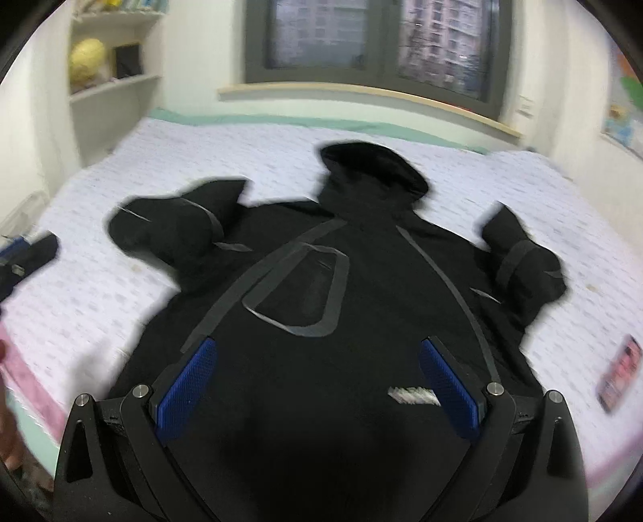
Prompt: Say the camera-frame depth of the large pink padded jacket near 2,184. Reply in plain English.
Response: The camera can't see the large pink padded jacket from here.

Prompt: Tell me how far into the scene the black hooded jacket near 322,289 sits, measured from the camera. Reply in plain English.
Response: Its depth is about 13.4 inches.

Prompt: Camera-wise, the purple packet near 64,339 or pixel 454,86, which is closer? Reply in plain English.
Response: I can't see the purple packet here.

